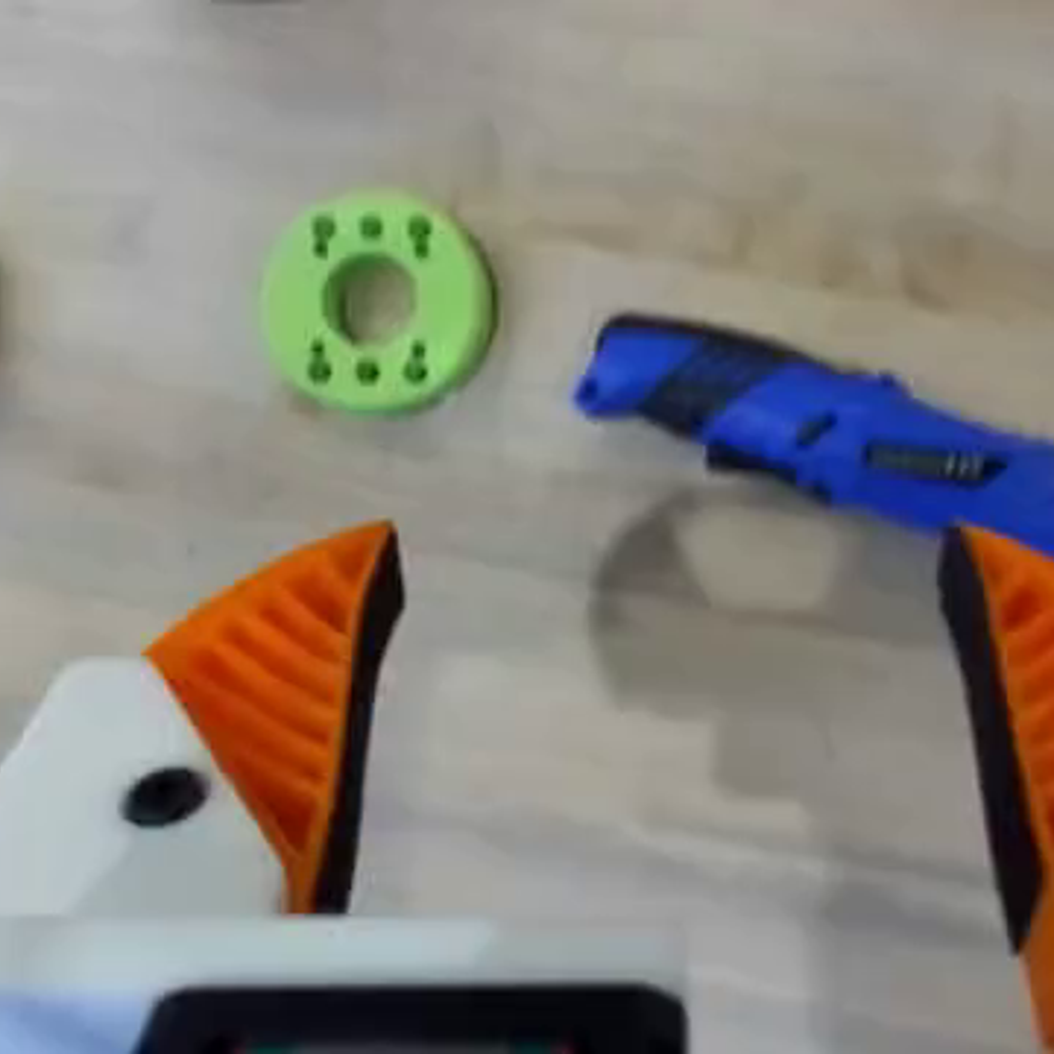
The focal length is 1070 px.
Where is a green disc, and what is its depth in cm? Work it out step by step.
Position in the image: (385, 376)
Opposite edges: (262, 301), (493, 301)
Apparent span = 493 − 262 = 231 px
True span ≈ 9.1 cm
Distance = focal length × true span / apparent span = 1070 × 9.1 / 231 = 42.2 cm
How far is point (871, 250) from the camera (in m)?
0.426
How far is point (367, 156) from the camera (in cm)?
43.7
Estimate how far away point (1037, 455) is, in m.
0.386
